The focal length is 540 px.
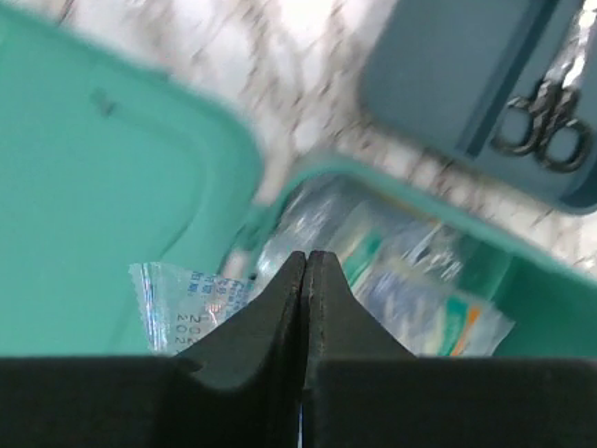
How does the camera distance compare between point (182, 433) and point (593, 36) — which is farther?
point (593, 36)

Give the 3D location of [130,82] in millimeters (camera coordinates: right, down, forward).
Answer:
(-66, -56, 216)

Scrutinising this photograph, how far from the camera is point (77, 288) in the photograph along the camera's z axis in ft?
0.809

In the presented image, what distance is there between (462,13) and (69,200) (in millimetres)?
227

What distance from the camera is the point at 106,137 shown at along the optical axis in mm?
233

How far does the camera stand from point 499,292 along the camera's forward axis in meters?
0.314

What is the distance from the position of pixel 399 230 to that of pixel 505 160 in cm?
9.4

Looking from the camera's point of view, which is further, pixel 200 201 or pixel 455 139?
pixel 455 139

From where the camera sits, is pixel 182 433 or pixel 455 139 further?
pixel 455 139

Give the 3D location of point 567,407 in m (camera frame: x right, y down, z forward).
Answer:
(0.016, 0.011, 0.031)

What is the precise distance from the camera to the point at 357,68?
11.93 inches

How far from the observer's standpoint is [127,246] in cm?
23.9

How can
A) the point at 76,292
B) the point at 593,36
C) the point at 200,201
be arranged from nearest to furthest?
1. the point at 200,201
2. the point at 76,292
3. the point at 593,36

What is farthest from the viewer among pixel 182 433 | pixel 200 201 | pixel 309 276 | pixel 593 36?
pixel 593 36

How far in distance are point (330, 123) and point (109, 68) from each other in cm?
13.2

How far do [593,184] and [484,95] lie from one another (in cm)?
8.3

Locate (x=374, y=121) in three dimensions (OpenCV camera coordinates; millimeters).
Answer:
(44, -59, 310)

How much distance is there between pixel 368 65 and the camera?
0.993ft

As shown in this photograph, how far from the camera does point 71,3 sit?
299 millimetres

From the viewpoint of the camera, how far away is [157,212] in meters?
0.233

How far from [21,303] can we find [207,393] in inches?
9.53

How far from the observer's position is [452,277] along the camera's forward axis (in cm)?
28.2

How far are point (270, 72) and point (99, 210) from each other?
0.409ft
